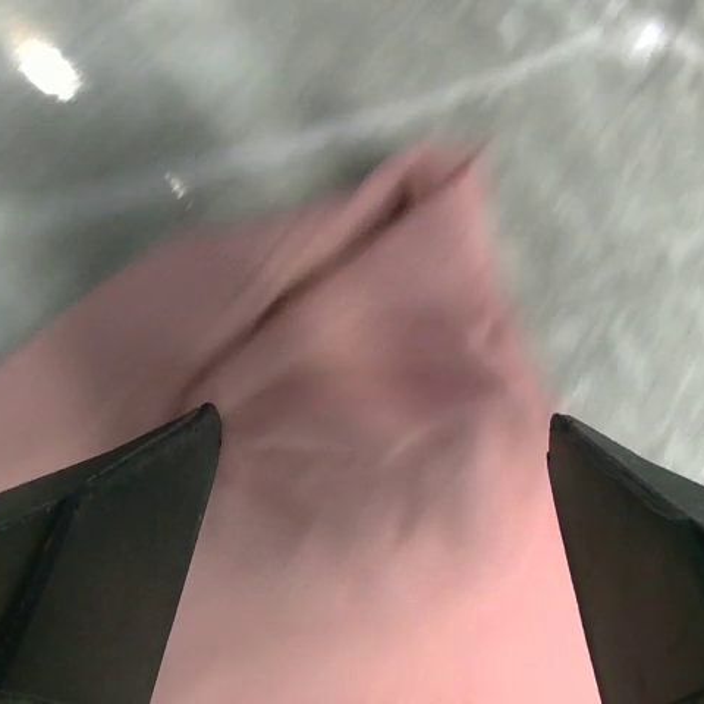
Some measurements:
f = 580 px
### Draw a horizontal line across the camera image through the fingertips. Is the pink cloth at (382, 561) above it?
No.

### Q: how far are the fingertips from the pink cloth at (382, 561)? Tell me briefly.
Something like 3.4 in.

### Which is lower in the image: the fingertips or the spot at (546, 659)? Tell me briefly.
The spot at (546, 659) is lower in the image.

